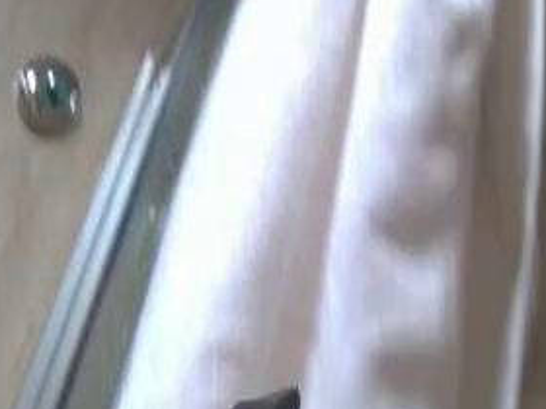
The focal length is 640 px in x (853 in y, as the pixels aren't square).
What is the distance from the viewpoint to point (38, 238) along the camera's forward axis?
3.601ft

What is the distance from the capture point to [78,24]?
4.070ft

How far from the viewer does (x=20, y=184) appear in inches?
43.78

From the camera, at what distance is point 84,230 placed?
1.12 metres
